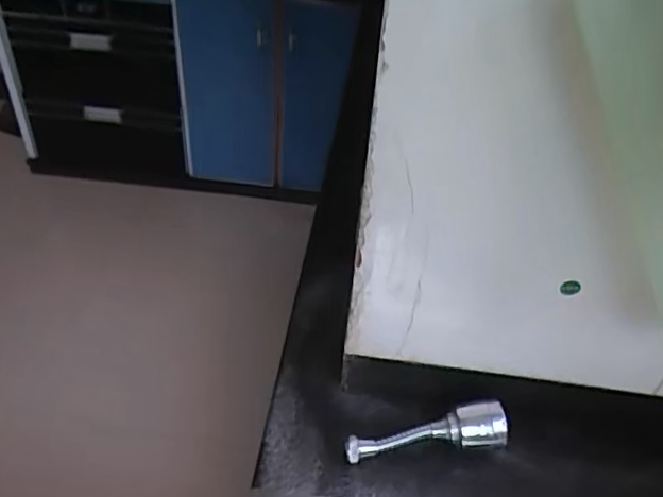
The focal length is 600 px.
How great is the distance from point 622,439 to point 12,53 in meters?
1.872

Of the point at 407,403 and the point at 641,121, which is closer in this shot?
the point at 641,121

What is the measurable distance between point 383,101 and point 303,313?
32.7 centimetres

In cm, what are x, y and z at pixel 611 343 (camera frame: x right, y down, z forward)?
(24.7, 8.4, 53.2)

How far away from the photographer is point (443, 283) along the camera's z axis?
52.9 centimetres

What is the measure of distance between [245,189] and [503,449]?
1.566m

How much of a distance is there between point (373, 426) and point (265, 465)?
0.360 feet

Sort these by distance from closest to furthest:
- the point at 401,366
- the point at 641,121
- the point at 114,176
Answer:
the point at 641,121 → the point at 401,366 → the point at 114,176

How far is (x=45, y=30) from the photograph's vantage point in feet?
5.493

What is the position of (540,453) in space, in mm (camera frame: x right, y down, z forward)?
(203, 200, 587)

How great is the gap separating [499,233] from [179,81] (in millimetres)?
1461

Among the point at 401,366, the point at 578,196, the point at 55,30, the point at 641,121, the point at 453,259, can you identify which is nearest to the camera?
the point at 641,121

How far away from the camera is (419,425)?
0.577m

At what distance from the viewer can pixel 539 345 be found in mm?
553

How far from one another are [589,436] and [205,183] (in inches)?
63.76

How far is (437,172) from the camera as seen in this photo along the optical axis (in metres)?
0.454

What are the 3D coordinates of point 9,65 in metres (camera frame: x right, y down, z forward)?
(-0.977, -0.555, 1.818)

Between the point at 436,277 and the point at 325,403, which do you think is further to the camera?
the point at 325,403

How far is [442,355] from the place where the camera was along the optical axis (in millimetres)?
577

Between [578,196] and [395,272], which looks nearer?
[578,196]

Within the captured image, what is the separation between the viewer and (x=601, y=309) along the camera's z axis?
1.685 ft

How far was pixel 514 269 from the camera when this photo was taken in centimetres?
51.0

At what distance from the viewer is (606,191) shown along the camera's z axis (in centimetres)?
42.6
